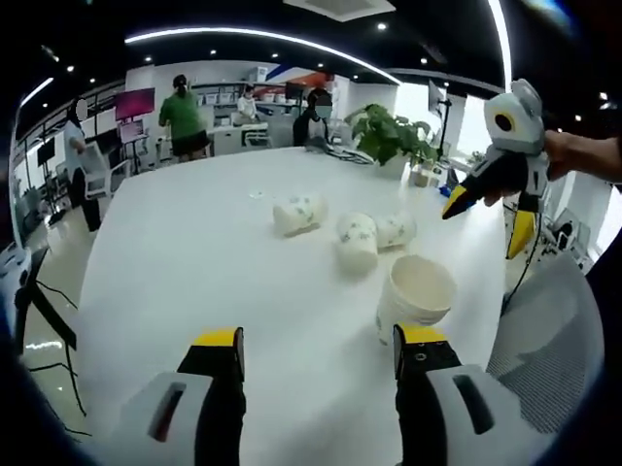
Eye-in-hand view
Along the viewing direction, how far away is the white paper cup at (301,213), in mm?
373
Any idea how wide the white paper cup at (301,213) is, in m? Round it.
0.06
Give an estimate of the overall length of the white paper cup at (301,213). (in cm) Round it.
11
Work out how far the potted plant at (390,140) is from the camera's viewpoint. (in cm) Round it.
73
